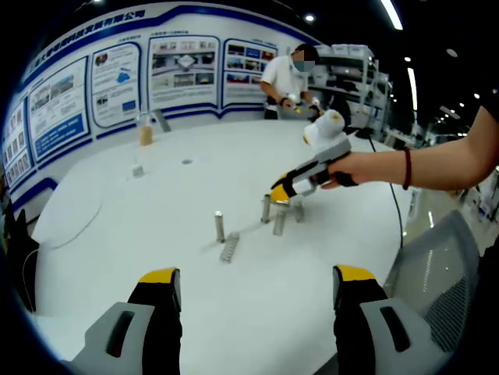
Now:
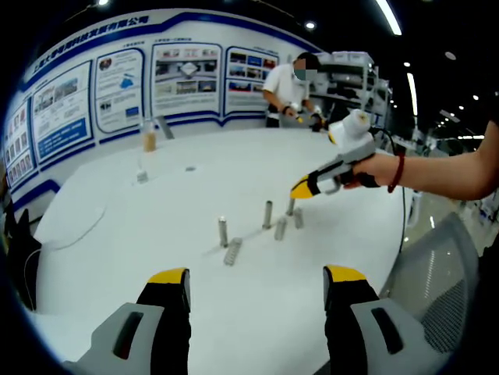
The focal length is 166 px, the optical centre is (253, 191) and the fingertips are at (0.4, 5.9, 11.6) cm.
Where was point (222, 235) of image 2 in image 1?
[219, 230]
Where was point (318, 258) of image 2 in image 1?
[319, 254]
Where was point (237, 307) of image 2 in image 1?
[235, 305]
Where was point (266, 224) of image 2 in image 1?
[264, 218]
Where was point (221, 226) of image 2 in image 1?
[217, 221]
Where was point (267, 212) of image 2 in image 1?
[266, 205]
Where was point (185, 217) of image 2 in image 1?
[181, 212]
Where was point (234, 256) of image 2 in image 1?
[231, 251]
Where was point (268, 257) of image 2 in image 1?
[267, 252]
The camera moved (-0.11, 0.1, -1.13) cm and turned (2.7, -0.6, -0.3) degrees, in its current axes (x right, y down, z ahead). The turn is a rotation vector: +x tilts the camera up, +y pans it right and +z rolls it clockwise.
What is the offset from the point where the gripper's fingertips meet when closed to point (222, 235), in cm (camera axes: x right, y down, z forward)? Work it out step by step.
Same point in image 1: (219, 230)
Lens distortion: small
With the camera's turn undone = (219, 230) rotated by (-2.7, 0.6, 0.3) degrees = (220, 238)
Parallax in y = 238 - 235 = 3 px, too small to triangulate
Depth: about 25.3 cm
Right of the camera: about -4.9 cm
Down from the camera: about 7.0 cm
Offset = (right, down, depth) - fingertips = (-4.9, 7.0, 25.3) - (0.4, 5.9, 11.6) = (-5.3, 1.1, 13.7) cm
Between the fingers? no
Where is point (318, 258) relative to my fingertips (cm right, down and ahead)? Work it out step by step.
Same point in image 1: (319, 254)
Lens distortion: too large to triangulate
Depth: about 24.9 cm
Right of the camera: about 11.0 cm
Down from the camera: about 11.4 cm
Offset = (right, down, depth) - fingertips = (11.0, 11.4, 24.9) - (0.4, 5.9, 11.6) = (10.6, 5.5, 13.3) cm
Between the fingers? no
